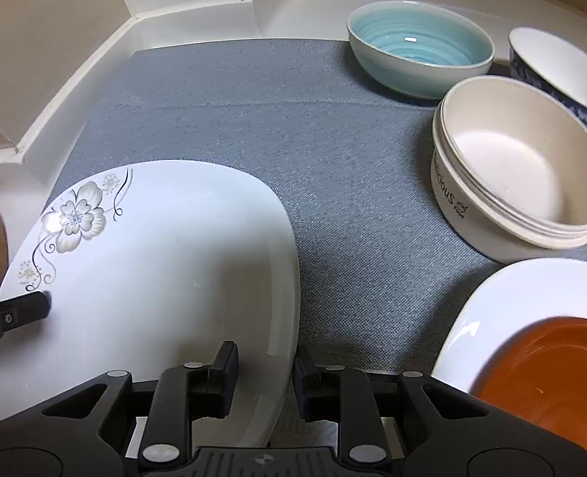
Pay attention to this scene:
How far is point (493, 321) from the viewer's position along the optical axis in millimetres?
145

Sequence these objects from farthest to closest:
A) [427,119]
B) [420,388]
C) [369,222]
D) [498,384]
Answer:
[427,119]
[369,222]
[498,384]
[420,388]

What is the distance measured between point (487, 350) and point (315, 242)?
0.114m

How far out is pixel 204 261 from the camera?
0.177m

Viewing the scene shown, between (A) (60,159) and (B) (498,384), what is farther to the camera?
(A) (60,159)

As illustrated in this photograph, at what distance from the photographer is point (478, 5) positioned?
0.347 m

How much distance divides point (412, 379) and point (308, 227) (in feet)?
0.459

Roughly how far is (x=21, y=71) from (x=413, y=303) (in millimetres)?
355

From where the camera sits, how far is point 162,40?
13.79 inches

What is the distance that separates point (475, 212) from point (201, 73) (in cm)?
26.6

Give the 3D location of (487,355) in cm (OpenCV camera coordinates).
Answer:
(9.4, 5.3, 14.2)

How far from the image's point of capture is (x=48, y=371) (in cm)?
15.3

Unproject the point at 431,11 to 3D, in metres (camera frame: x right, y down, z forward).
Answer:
(0.132, -0.213, 0.258)

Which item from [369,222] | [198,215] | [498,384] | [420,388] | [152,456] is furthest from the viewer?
[369,222]

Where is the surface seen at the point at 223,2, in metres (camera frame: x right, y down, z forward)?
(-0.069, -0.257, 0.310)

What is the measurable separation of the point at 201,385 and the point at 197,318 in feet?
0.275

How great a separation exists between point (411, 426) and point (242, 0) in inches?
15.32

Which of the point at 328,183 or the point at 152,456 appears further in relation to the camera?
the point at 328,183

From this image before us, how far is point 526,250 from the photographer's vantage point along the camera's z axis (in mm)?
160

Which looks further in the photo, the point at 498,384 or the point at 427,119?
the point at 427,119

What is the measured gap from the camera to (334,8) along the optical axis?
1.237 feet

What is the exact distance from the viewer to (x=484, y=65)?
0.671ft

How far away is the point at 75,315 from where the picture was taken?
0.174 m
